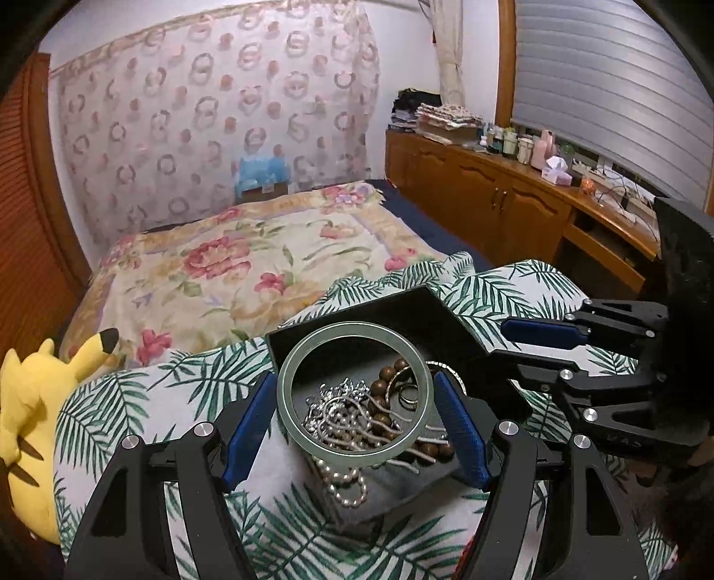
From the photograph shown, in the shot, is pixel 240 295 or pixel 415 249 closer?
pixel 240 295

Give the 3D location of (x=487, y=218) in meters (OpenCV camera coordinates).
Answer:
(0.709, -0.464, 1.318)

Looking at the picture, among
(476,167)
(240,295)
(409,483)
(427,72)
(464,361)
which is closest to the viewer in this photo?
(409,483)

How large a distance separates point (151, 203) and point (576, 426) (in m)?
2.14

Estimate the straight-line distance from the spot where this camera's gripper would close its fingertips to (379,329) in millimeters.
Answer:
26

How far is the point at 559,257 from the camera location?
102.0cm

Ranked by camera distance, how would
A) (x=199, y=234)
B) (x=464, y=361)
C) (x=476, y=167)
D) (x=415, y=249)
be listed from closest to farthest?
(x=464, y=361) < (x=415, y=249) < (x=199, y=234) < (x=476, y=167)

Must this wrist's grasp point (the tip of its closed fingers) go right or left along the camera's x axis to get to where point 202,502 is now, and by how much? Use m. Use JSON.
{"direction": "left", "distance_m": 0.037}

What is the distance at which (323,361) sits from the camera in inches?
7.99

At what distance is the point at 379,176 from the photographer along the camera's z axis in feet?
6.84

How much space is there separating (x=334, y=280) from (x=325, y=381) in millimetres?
569

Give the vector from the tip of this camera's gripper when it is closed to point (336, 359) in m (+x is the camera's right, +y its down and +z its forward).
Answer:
(-0.016, 0.008, 0.077)

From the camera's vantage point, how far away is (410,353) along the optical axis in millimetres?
132

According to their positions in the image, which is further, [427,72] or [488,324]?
[427,72]

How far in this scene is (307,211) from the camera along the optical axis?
112.8 cm

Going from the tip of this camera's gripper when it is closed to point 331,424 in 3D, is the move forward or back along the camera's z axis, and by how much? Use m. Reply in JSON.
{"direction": "forward", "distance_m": 0.041}

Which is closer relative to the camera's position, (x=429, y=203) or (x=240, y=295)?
(x=240, y=295)

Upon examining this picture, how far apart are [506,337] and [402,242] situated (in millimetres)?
807

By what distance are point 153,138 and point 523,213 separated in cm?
219.6

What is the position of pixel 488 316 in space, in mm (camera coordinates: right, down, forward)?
(138, 13, 266)

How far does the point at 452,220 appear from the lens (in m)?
1.59

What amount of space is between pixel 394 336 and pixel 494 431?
73 mm

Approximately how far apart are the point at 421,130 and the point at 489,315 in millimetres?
1776

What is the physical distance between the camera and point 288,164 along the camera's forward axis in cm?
172.6

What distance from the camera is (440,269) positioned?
634 mm

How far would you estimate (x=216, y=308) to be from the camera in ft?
2.19

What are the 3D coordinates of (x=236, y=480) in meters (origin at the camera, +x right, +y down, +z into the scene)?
(-0.036, 0.052, 0.063)
